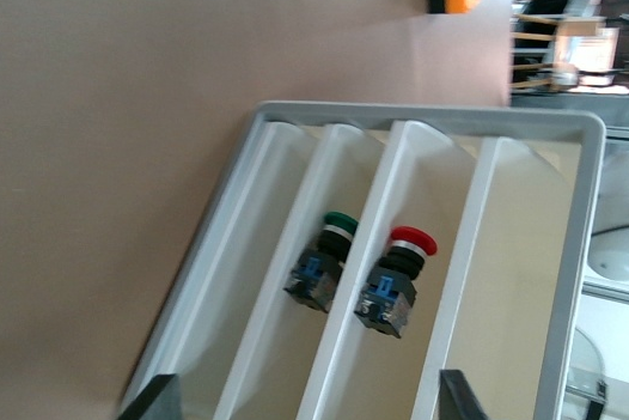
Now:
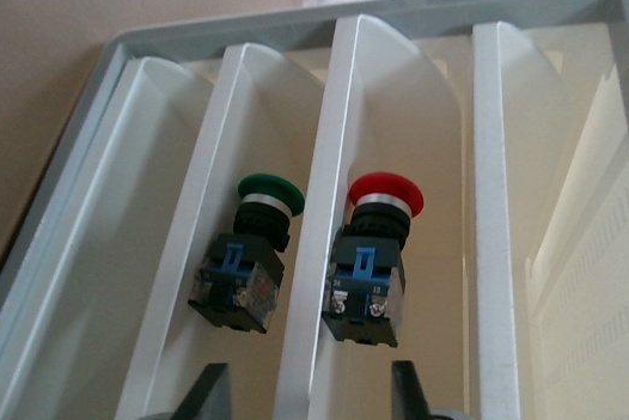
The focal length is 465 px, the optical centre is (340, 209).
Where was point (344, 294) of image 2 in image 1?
[369, 303]
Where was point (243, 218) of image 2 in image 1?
[322, 240]
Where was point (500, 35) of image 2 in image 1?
[500, 147]
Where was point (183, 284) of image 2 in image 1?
[283, 275]
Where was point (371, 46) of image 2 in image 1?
[417, 138]
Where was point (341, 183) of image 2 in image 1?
[382, 230]
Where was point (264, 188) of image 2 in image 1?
[338, 222]
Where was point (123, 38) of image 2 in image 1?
[261, 109]
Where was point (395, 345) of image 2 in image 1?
[399, 337]
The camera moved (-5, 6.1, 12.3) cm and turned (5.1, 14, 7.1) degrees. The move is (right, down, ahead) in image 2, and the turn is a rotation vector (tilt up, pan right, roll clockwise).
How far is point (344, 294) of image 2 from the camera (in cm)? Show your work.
In image 1: (369, 303)
Lens distortion: small
Corrected for the turn = (369, 303) rotated by (-5.1, -14, -7.1) degrees = (269, 351)
Shift in x = 269 − 344 = -75 px
Pixels from centre = 269 − 340 = -71 px
Depth = (focal length × move right − pixels from centre × move ahead) / shift = (465 × (-5) − (-71) × 12.3) / (-75) = (-2325 − (-873.3)) / (-75) = -1451.7 / (-75) = 19.4 cm
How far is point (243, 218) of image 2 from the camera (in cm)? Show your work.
In image 1: (322, 240)
Lens distortion: small
Corrected for the turn = (322, 240) rotated by (-5.1, -14, -7.1) degrees = (211, 294)
Shift in y = 294 − 218 = 76 px
Pixels from centre = 294 − 209 = 85 px
Depth = (focal length × move down − pixels from centre × move ahead) / shift = (465 × 6.1 − 85 × 12.3) / 76 = (2836.5 − 1045.5) / 76 = 1791 / 76 = 23.6 cm
